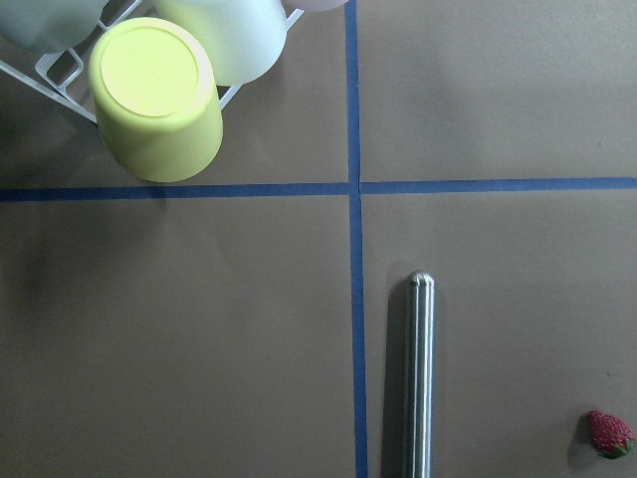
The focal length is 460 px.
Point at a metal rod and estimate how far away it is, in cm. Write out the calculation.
Position in the image: (419, 348)
Edge pixels: (405, 374), (432, 374)
Span in pixels = 432 − 405 = 27 px
Physical span ≈ 2.1 cm
Distance = focal length × physical span ÷ span in pixels = 460 × 2.1 ÷ 27 = 35.8 cm
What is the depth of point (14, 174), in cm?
36.7
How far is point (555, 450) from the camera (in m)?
0.378
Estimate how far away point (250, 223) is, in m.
0.373
